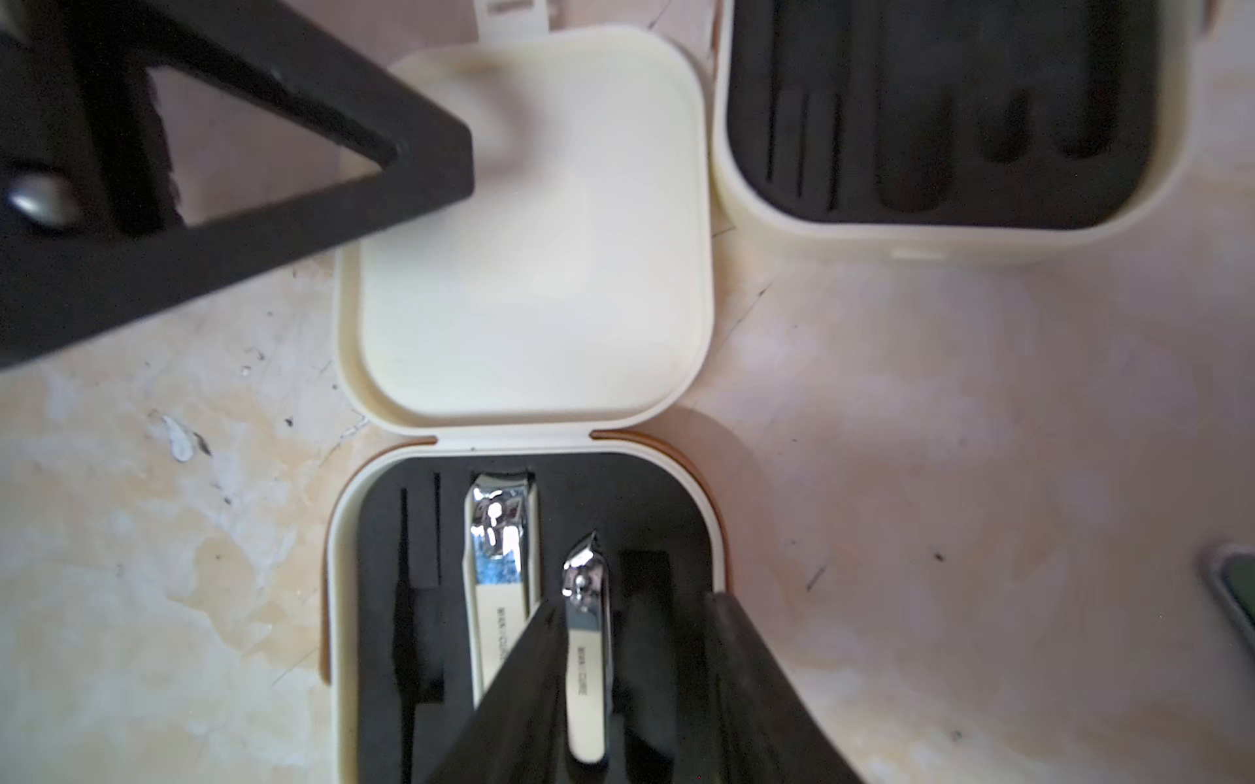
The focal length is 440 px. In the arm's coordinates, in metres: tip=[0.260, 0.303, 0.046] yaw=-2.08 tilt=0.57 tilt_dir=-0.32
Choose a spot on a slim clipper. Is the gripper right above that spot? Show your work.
Slim clipper: pixel (587, 645)
Where the gripper would land: (640, 596)
Gap right in the image ≈ -0.014 m
Gap up in the image ≈ -0.011 m
Image right, in the arm's axes = (cos(yaw), sin(yaw)) = (cos(-2.08), sin(-2.08)) = (-0.487, -0.873)
Image up, in the arm's axes = (-sin(yaw), cos(yaw)) = (0.873, -0.487)
Move = gap right × image right + gap up × image up = -0.014 × (-0.487, -0.873) + (-0.011) × (0.873, -0.487) = (-0.003, 0.018) m
Target = tip + move = (0.260, 0.303) + (-0.003, 0.018) = (0.257, 0.321) m
Length of the move = √((-0.003)² + 0.018²) = 0.018 m
Lined up (within 0.02 m)? 0.018 < 0.02, so yes
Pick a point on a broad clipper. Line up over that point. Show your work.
Broad clipper: pixel (498, 543)
Where the gripper would land: (640, 596)
Gap right in the image ≈ -0.039 m
Gap up in the image ≈ 0.013 m
Image right, in the arm's axes = (cos(yaw), sin(yaw)) = (cos(-2.08), sin(-2.08)) = (-0.487, -0.873)
Image up, in the arm's axes = (-sin(yaw), cos(yaw)) = (0.873, -0.487)
Move = gap right × image right + gap up × image up = -0.039 × (-0.487, -0.873) + 0.013 × (0.873, -0.487) = (0.030, 0.028) m
Target = tip + move = (0.260, 0.303) + (0.030, 0.028) = (0.290, 0.331) m
Length of the move = √(0.030² + 0.028²) = 0.041 m
Already lined up (within 0.02 m)? 0.041 ≥ 0.02, so no
